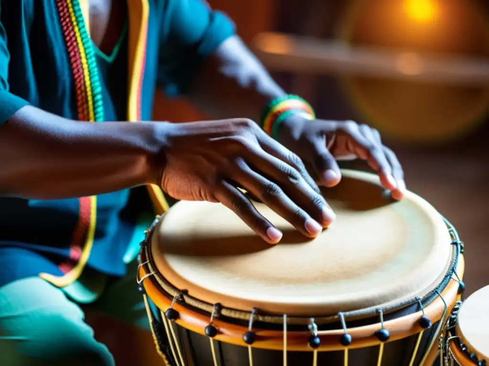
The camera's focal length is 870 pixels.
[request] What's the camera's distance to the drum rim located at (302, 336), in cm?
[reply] 83.9 centimetres
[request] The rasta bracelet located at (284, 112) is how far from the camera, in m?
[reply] 1.213 metres
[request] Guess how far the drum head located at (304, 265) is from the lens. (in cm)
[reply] 91.2 centimetres
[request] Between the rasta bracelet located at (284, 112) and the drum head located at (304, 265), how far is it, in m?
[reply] 0.354 metres
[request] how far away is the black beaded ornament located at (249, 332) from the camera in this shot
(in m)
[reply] 0.845 metres
